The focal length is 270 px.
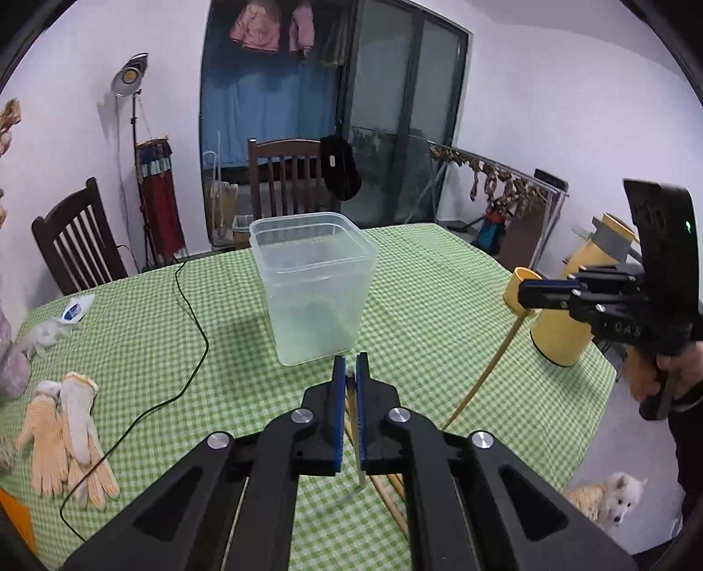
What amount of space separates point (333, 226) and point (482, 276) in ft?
1.537

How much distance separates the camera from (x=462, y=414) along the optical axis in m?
0.347

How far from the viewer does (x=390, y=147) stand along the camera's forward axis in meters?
2.187

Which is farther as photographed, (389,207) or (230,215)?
(389,207)

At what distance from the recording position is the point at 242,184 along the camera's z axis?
280.0 cm

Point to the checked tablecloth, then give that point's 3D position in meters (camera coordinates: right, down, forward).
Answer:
(440, 316), at (0.184, 0.041, 0.518)

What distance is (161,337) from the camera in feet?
1.294

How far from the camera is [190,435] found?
0.274 metres

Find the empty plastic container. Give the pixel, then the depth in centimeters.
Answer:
(314,286), 31.0 centimeters

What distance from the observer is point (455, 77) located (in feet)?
6.173

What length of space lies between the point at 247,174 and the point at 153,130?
5.737 feet

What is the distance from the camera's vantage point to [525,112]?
172.3 cm

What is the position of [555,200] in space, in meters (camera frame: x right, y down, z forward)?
(1.411, -0.654, 1.343)

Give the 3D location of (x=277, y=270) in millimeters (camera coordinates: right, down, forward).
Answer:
(-76, -28, 283)

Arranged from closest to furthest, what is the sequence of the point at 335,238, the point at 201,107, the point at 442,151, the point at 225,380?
the point at 225,380 → the point at 335,238 → the point at 201,107 → the point at 442,151

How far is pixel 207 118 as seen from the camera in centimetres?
214.2

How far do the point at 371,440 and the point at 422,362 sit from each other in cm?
37.1

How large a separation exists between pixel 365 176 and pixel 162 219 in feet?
5.768

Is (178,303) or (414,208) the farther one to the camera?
(414,208)
